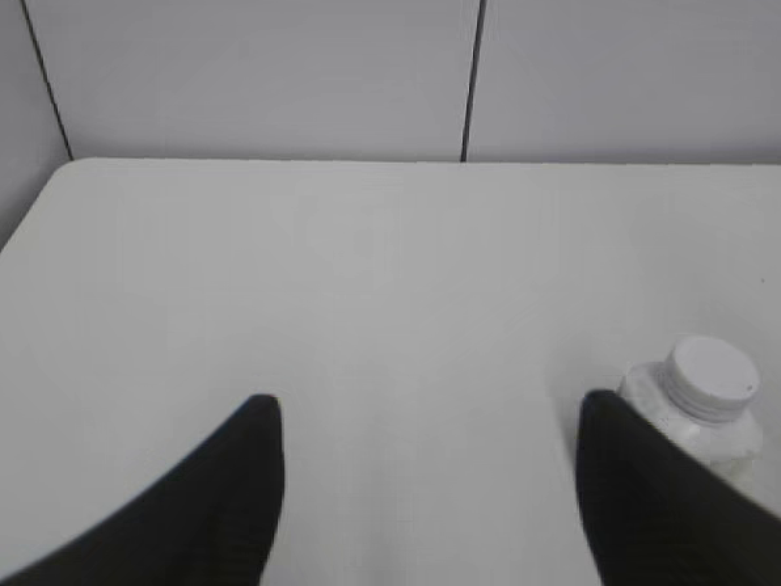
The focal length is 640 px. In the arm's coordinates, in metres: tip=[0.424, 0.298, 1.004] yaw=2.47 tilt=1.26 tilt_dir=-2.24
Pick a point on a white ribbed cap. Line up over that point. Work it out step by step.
White ribbed cap: pixel (712, 379)
Where the gripper would land: below the picture
Error right in the picture ≈ 0.119 m
Error up in the picture ≈ 0.105 m
Picture right, in the arm's axes = (cos(yaw), sin(yaw)) = (cos(2.47), sin(2.47)) = (-0.783, 0.622)
Picture up, in the arm's axes = (-sin(yaw), cos(yaw)) = (-0.622, -0.783)
Move = error right × picture right + error up × picture up = 0.119 × (-0.783, 0.622) + 0.105 × (-0.622, -0.783) = (-0.158, -0.008) m
Goal = tip + move = (0.424, 0.298) + (-0.158, -0.008) = (0.266, 0.290) m
Length of the move = √((-0.158)² + (-0.008)²) = 0.158 m
Lined up before the move (within 0.02 m)? 0.158 ≥ 0.02, so no
